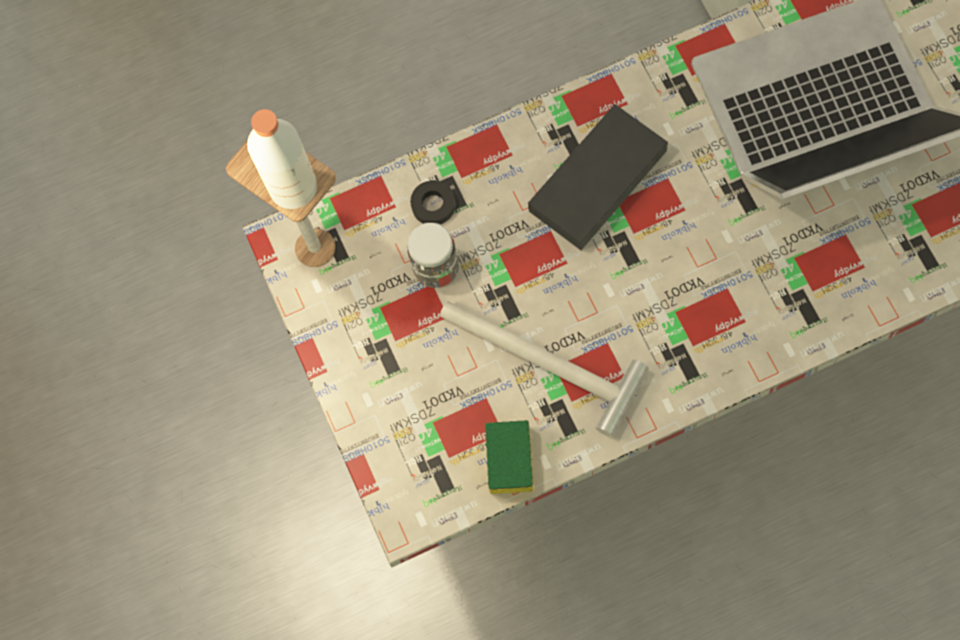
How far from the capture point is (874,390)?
2990 millimetres

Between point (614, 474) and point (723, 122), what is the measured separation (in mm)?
862

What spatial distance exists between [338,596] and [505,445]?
0.874 m

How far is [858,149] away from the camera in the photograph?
2.225 m

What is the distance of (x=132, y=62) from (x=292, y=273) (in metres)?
1.178

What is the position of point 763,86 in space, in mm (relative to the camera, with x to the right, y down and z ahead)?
(417, -343, 2352)

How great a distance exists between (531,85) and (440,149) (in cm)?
90.7

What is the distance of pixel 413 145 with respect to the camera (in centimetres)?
320.8

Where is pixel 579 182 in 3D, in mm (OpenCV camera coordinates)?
(143, -198, 2300)

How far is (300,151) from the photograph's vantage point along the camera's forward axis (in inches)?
76.44

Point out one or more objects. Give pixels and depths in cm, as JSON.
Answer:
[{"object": "box", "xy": [597, 176], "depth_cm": 230.1}]

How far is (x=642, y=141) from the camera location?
91.08 inches

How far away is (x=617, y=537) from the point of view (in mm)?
2935

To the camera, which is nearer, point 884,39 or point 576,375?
point 576,375

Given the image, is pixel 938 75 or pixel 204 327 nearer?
pixel 938 75

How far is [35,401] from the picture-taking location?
10.140ft

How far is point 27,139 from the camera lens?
3.268 m

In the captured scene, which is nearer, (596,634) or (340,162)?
(596,634)
